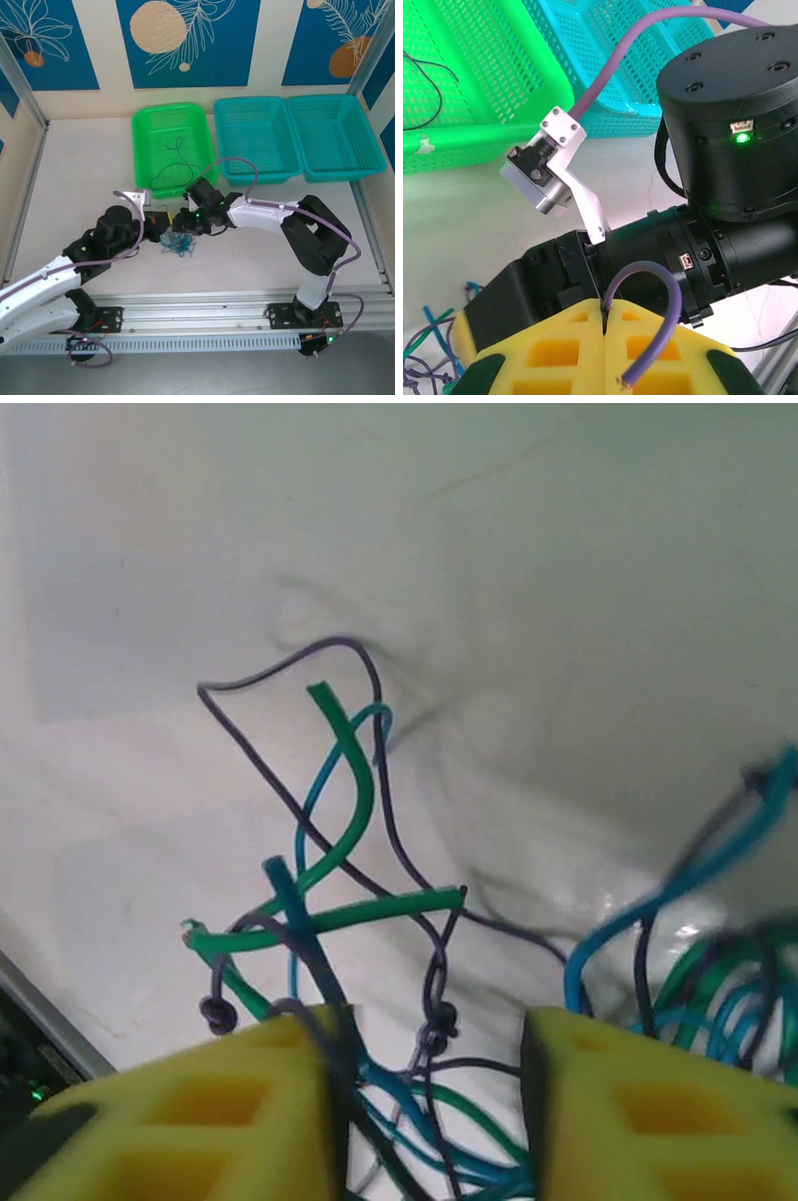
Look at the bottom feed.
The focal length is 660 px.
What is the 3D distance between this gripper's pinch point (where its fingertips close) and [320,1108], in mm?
28

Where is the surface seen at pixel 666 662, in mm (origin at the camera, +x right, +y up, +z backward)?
(43, 23, -104)

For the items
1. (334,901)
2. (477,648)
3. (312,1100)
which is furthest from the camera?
(334,901)

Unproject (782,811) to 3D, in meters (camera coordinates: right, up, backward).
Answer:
(0.059, -0.001, -0.097)

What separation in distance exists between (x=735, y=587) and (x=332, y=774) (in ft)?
0.33

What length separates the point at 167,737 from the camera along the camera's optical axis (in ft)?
0.69

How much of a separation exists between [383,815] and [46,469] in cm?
17.5

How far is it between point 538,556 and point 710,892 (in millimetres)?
66

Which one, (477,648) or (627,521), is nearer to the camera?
(627,521)

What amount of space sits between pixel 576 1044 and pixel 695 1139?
21mm

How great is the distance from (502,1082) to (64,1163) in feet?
0.37

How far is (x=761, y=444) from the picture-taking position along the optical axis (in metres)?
0.09

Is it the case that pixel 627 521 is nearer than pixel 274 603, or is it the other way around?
pixel 627 521

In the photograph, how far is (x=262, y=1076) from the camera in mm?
72

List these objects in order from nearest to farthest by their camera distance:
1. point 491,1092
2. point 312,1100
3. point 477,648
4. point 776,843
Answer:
point 312,1100 → point 776,843 → point 477,648 → point 491,1092

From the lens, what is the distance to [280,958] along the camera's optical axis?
0.20m

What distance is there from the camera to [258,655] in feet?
0.56

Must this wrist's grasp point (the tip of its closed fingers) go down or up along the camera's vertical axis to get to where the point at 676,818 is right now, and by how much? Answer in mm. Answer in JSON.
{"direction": "up", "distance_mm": 31}

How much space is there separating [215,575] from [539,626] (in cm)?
9.9

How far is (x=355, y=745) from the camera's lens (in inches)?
5.94

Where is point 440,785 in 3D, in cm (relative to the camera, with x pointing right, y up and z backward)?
(0.9, 0.4, -14.1)

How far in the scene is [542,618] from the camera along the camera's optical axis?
0.382 feet

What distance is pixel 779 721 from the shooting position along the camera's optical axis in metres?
0.10

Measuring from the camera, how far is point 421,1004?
6.34 inches

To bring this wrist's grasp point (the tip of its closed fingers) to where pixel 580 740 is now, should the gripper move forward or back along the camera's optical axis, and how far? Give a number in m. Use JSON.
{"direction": "forward", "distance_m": 0.024}

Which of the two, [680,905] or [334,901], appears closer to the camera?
[680,905]

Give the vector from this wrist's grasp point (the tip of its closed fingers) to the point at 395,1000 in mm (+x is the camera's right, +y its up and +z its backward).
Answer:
(-7, -17, -74)
